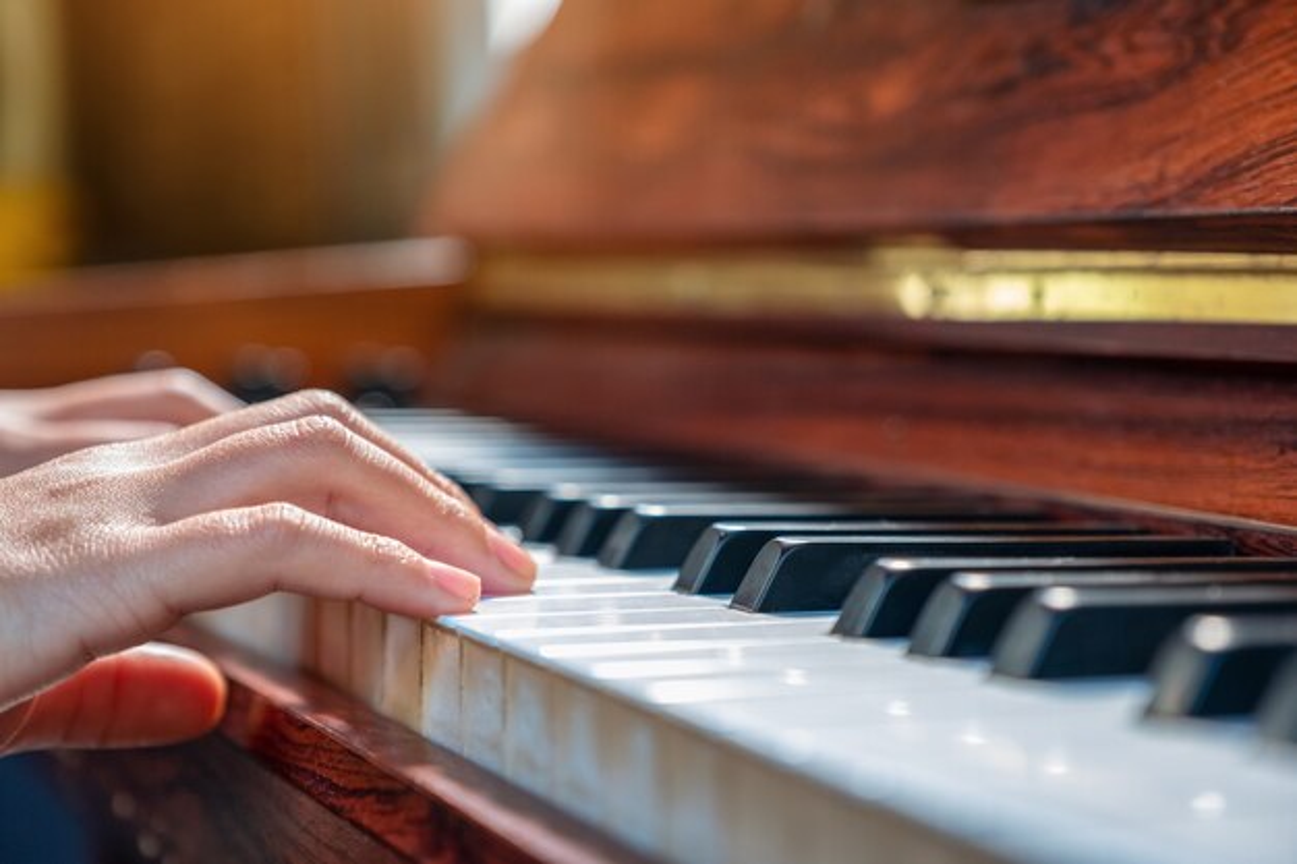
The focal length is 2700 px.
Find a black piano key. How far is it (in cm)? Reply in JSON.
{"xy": [850, 560], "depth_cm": 49.2}
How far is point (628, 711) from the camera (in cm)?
41.4
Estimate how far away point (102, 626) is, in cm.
47.8
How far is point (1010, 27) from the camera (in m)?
0.619
